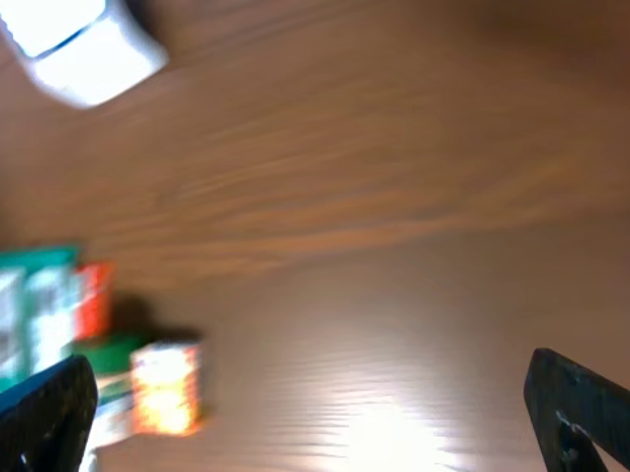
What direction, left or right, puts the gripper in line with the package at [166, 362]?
left
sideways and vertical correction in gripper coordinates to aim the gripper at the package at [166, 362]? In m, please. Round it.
left 0.12 m / down 0.18 m
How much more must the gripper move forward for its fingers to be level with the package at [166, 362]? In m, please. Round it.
0.21 m
